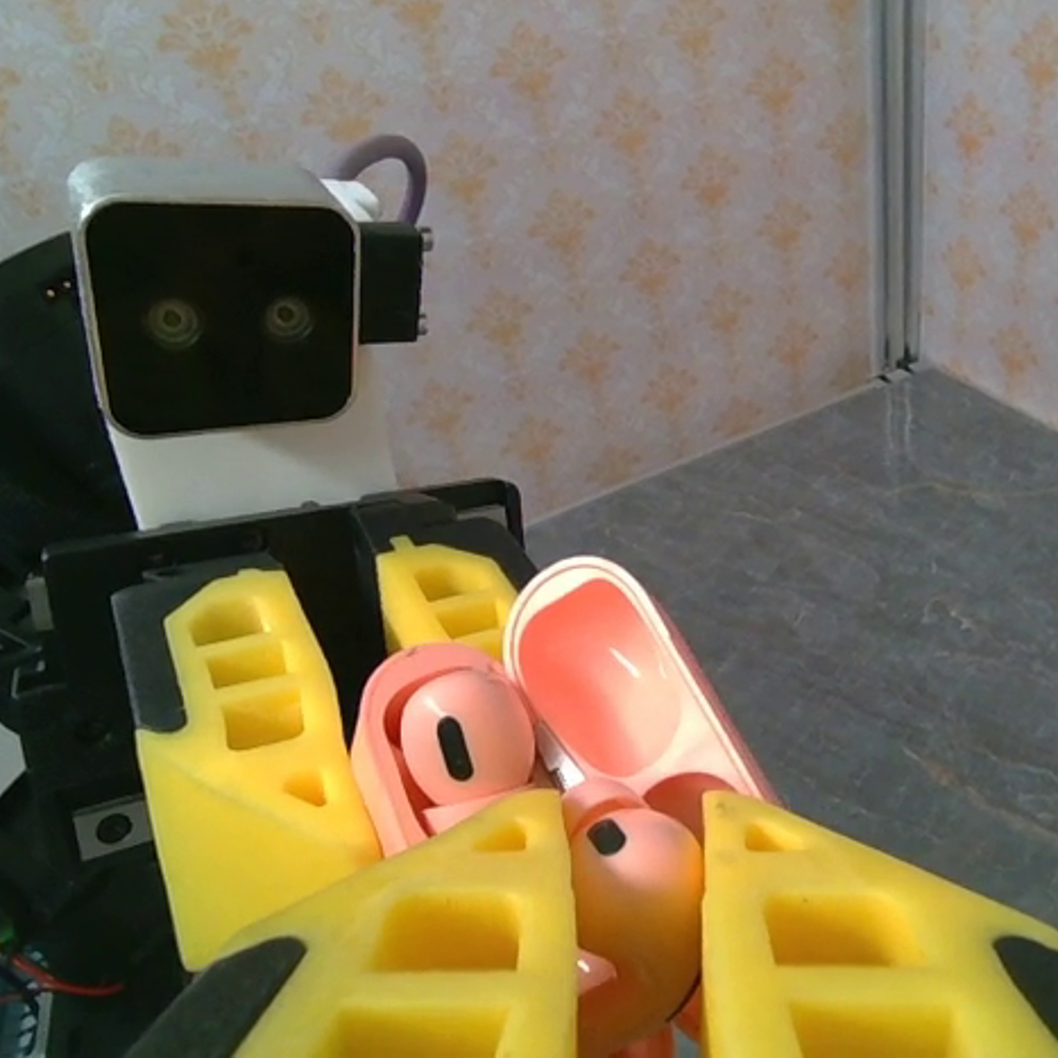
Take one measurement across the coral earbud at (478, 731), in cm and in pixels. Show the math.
Physical size: about 1.5 cm
Opposite edges: (403, 757), (525, 716)
Size in the image = sqrt((525 - 403)^2 + (757 - 716)^2) = 129 px
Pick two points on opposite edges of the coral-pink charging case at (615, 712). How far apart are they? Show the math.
Physical size: about 2.0 cm
Opposite edges: (565, 744), (697, 662)
Size in the image = sqrt((697 - 565)^2 + (744 - 662)^2) = 155 px
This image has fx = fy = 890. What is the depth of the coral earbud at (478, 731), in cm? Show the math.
Depth = focal length * physical size / size in the image = 890 * 1.5 / 129 = 10.3 cm
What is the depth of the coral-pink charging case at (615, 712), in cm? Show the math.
Depth = focal length * physical size / size in the image = 890 * 2.0 / 155 = 11.5 cm
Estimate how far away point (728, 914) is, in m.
0.067
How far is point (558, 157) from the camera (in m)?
0.717
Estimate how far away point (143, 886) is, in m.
0.470
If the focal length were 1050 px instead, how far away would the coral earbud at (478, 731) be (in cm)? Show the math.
Depth = focal length * physical size / size in the image = 1050 * 1.5 / 129 = 12.2 cm
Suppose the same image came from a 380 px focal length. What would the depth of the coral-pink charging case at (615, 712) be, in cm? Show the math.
Depth = focal length * physical size / size in the image = 380 * 2.0 / 155 = 4.9 cm
